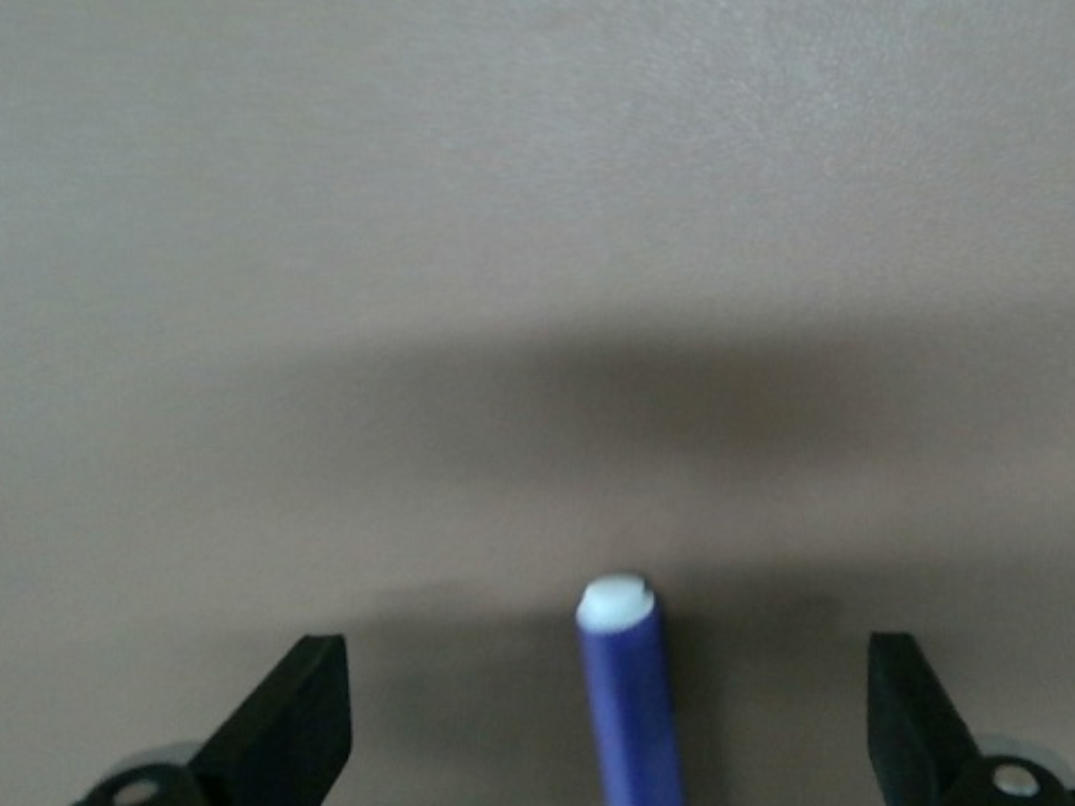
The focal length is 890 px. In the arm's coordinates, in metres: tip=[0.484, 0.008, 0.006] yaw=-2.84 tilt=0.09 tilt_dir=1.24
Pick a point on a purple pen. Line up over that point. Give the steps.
Purple pen: at (634, 722)
Going straight down, the gripper lands at: (609, 655)
Offset right in the image: about 0.005 m
Offset up in the image: about -0.012 m
Image right, in the arm's axes = (cos(yaw), sin(yaw)) = (cos(-2.84), sin(-2.84)) = (-0.955, -0.297)
Image up, in the arm's axes = (-sin(yaw), cos(yaw)) = (0.297, -0.955)
Move = offset right * image right + offset up * image up = 0.005 * (-0.955, -0.297) + (-0.012) * (0.297, -0.955) = (-0.008, 0.010) m
New position = tip + move = (0.484, 0.008) + (-0.008, 0.010) = (0.476, 0.018) m
Length of the move = sqrt((-0.008)^2 + 0.010^2) = 0.013 m
Lined up already (within 0.02 m)? 0.013 < 0.02, so yes
